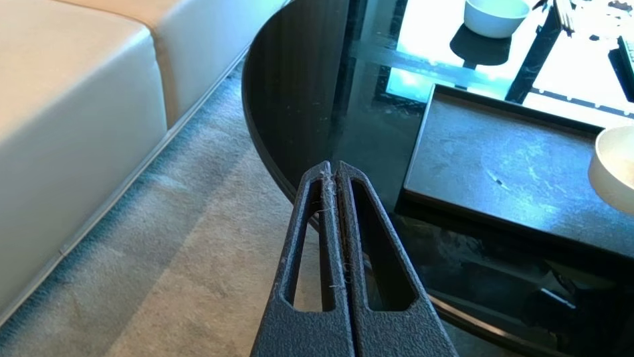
In camera coordinates, the surface at <206, 311> has a depth of 86.5 cm.
The depth of the surface at <598, 177> is 48.3 cm.
Looking at the surface at <503, 295> and the surface at <30, 165>, the one further back is the surface at <30, 165>.
